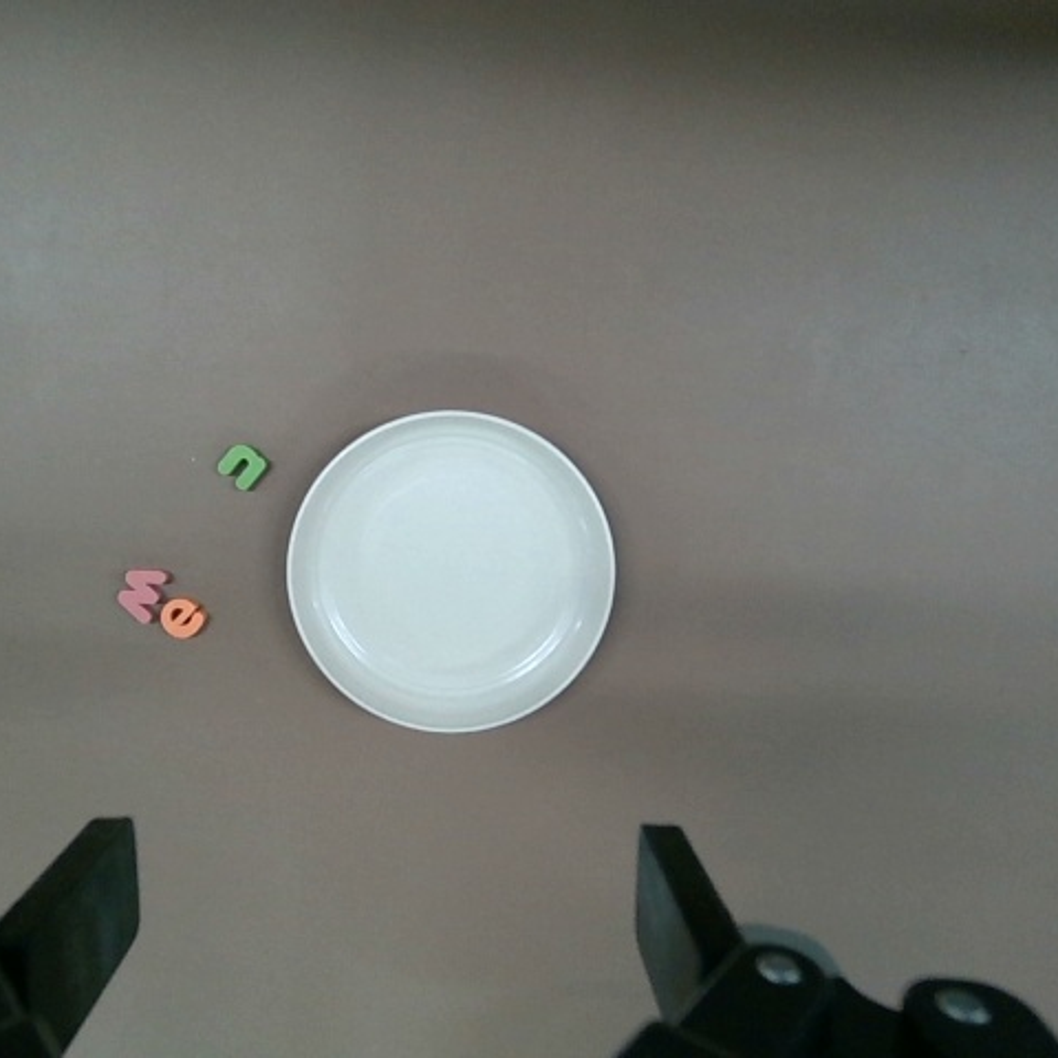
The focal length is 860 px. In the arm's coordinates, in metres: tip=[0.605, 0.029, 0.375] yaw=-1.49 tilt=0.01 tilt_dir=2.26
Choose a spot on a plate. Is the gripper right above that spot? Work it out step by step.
Plate: at (452, 560)
Spot straight below the gripper: (431, 556)
Error right in the picture ≈ 0.014 m
Error up in the picture ≈ -0.002 m
Picture right, in the arm's axes = (cos(yaw), sin(yaw)) = (cos(-1.49), sin(-1.49)) = (0.081, -0.997)
Picture up, in the arm's axes = (-sin(yaw), cos(yaw)) = (0.997, 0.081)
Move = error right × picture right + error up × picture up = 0.014 × (0.081, -0.997) + (-0.002) × (0.997, 0.081) = (-0.001, -0.014) m
New position = tip + move = (0.605, 0.029) + (-0.001, -0.014) = (0.604, 0.015) m
Distance to move = √((-0.001)² + (-0.014)²) = 0.014 m
Lined up (within 0.02 m)? 0.014 < 0.02, so yes
